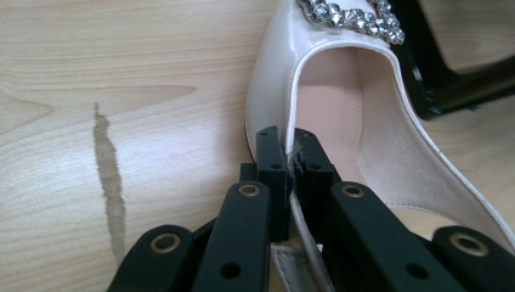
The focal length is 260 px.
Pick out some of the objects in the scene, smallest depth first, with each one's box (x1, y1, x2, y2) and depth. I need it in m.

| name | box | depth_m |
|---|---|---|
| black metal frame | [108, 128, 515, 292] | 0.066 |
| black metal frame | [389, 0, 515, 119] | 0.200 |

